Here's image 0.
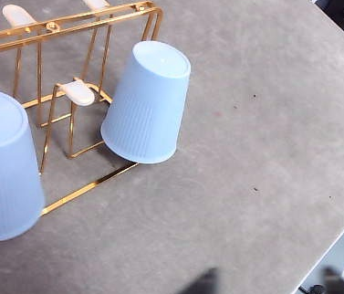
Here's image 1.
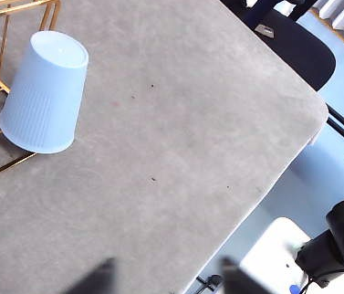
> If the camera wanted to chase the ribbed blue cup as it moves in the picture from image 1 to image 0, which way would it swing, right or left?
Right.
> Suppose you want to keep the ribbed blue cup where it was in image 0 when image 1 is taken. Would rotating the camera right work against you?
Yes.
